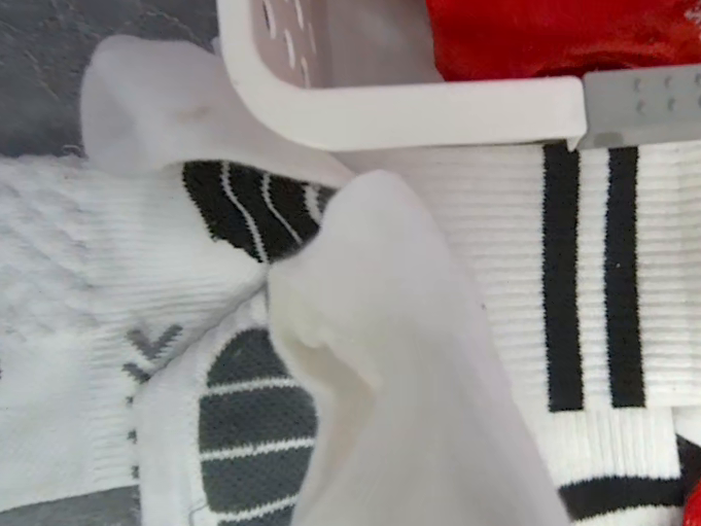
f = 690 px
[request] Taking depth into account, what's the distance between the spot at (239, 448) and the spot at (58, 53) in inches?
[reply] about 5 in
[request] Now find how far the spot at (128, 125) is from the spot at (265, 413). [inches]
[reply] about 3 in
[request] Tell me the distance from the camera to the spot at (265, 413). [inches]
[reply] about 8 in
[request] Report the depth value at the spot at (149, 444). [inches]
[reply] about 8 in
